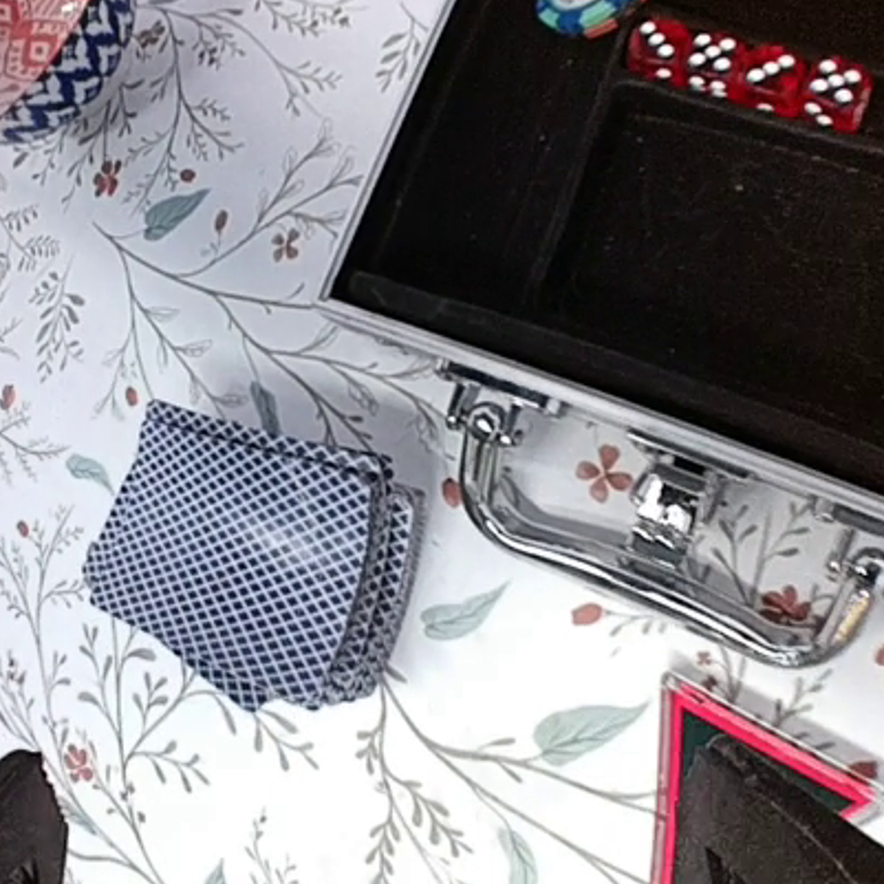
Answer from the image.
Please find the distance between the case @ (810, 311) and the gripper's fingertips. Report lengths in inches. approx. 5.9 inches
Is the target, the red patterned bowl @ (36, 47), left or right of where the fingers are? left
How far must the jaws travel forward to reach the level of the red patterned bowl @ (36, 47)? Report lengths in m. approx. 0.311 meters
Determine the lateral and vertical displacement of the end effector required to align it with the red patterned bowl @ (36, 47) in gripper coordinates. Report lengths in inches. left by 6.4 inches and up by 4.5 inches
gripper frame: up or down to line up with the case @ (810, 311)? up
